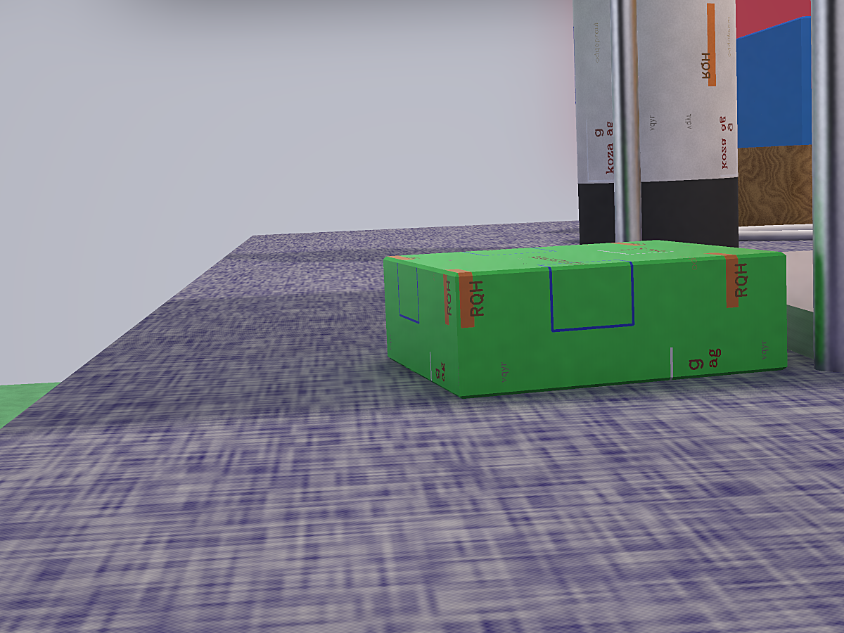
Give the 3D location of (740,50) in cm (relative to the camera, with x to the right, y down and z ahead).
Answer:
(65.5, -54.7, 263.8)

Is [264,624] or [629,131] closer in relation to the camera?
[264,624]

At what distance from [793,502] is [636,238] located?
32.9cm

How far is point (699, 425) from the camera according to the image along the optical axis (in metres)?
0.248

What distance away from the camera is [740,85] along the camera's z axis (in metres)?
2.645

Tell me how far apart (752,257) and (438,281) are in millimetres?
74

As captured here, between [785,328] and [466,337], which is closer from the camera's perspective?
[466,337]

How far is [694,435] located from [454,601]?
3.90 inches

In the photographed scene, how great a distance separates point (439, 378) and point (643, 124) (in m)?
0.405

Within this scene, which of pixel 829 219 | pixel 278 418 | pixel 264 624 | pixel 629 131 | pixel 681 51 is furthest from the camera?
pixel 681 51

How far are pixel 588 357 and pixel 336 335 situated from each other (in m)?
0.133

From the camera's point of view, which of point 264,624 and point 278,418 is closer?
point 264,624

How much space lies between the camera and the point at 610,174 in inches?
27.01

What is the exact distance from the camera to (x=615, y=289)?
0.962 feet

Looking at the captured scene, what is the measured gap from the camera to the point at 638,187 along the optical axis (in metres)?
0.511

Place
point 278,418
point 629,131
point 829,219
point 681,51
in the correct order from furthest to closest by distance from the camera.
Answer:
point 681,51 → point 629,131 → point 829,219 → point 278,418

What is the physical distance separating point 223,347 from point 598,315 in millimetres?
142

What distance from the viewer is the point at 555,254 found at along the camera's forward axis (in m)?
0.326

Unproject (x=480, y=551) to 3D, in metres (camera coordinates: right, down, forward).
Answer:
(0.008, 0.032, 0.173)

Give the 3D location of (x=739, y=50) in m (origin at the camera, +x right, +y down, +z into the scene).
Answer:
(0.655, -0.548, 2.643)

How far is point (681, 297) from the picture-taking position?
29.8 centimetres

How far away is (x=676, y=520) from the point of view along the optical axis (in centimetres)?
18.4

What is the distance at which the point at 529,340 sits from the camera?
28.9 centimetres
